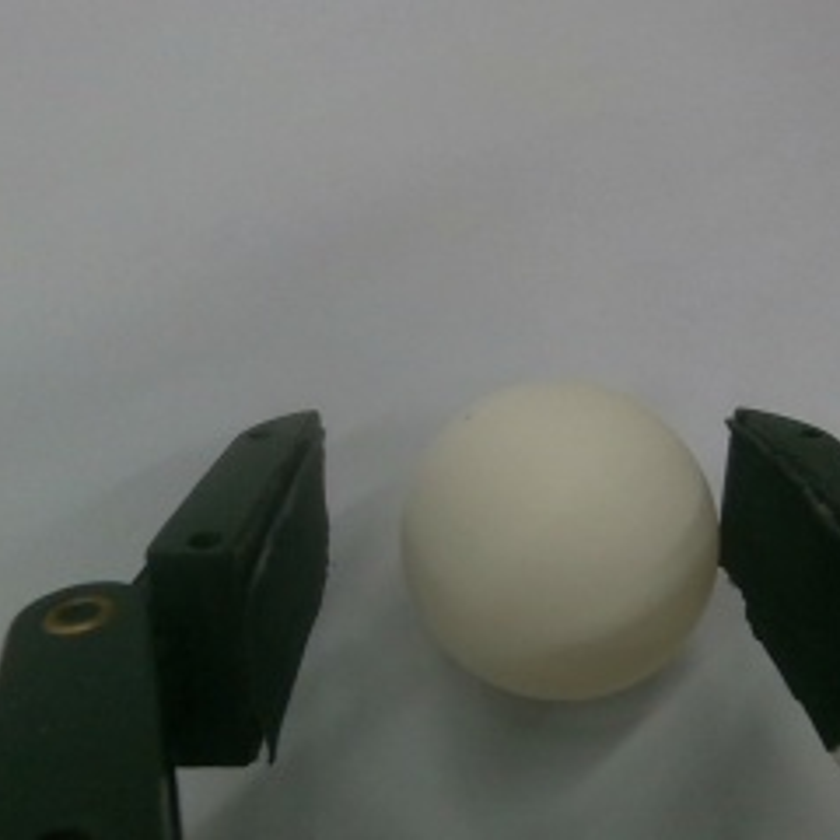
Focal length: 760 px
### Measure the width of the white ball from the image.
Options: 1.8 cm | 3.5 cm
3.5 cm

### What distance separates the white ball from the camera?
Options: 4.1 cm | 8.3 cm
8.3 cm

